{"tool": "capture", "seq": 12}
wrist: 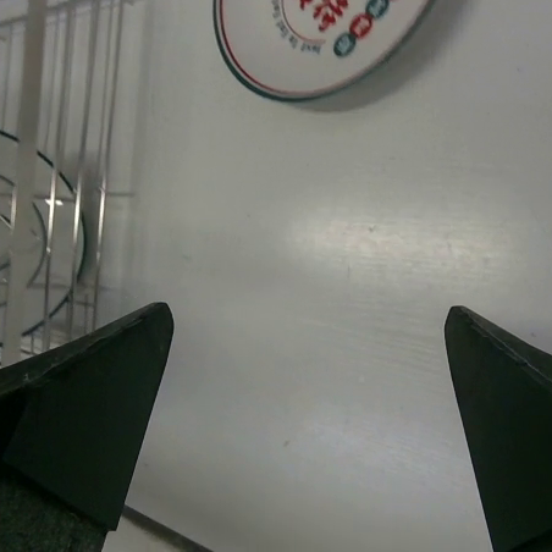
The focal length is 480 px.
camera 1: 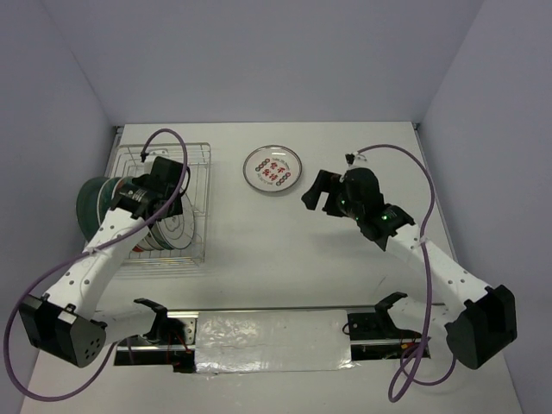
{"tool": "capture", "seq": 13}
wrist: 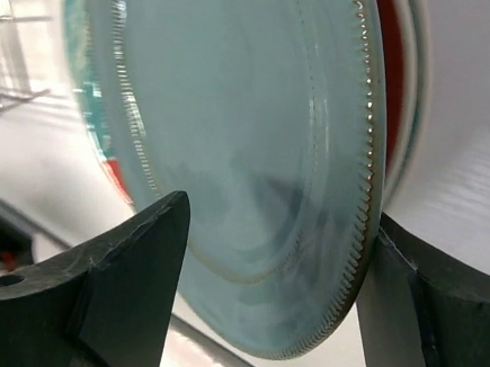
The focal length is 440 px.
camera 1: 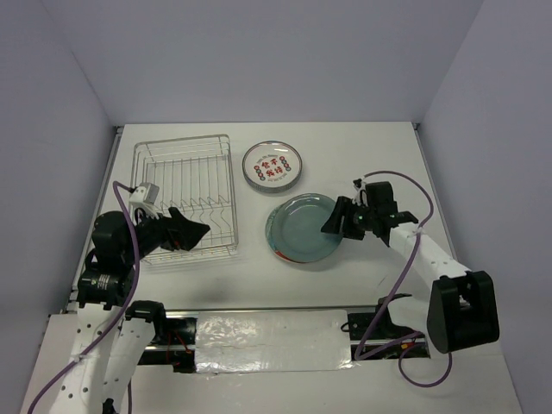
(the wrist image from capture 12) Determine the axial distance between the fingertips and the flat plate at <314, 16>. Close to 274 mm.
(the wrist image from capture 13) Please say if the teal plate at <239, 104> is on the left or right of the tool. My answer: left.
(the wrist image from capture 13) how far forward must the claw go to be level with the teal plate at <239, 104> Looks like 48 mm.
